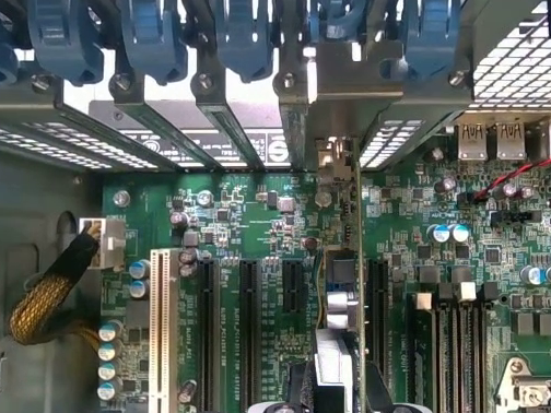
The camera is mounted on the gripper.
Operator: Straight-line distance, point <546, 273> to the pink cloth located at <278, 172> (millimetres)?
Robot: no pink cloth visible
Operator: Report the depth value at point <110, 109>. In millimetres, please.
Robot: 124 mm
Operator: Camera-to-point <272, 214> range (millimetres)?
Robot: 214 mm
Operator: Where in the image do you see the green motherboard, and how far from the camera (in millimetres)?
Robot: <497, 231>, 206 mm
